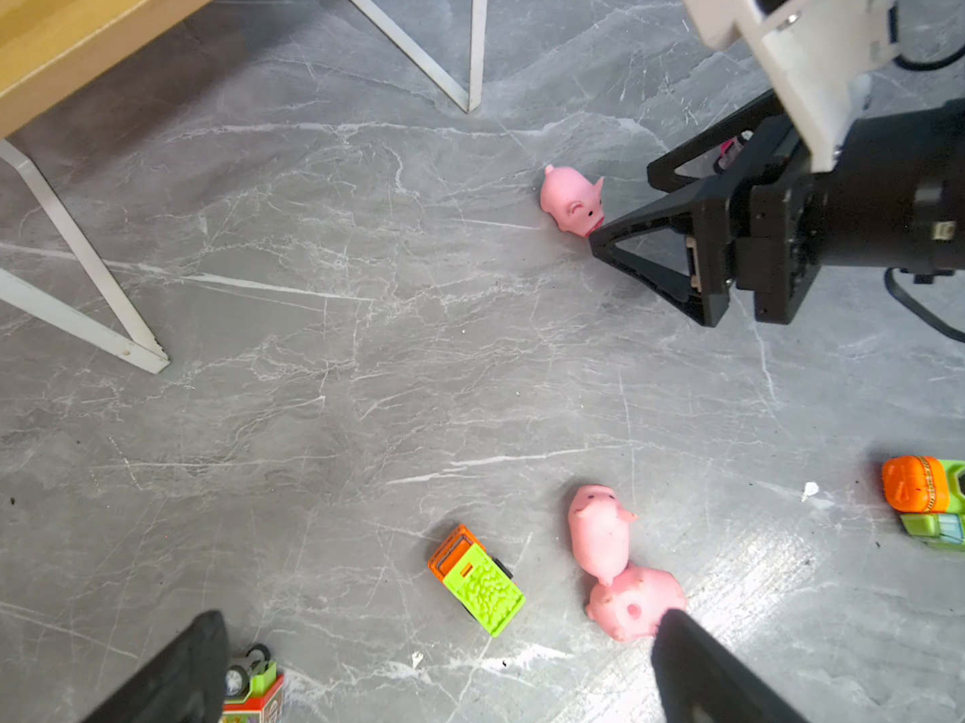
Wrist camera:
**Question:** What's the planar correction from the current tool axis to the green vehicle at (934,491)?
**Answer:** You'd move 27 cm to the right and 7 cm down.

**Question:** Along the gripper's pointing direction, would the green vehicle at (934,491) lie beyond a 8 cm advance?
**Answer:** yes

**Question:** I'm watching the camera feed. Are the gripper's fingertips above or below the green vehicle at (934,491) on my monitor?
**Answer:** The gripper's fingertips appear below the green vehicle at (934,491) in the photo.

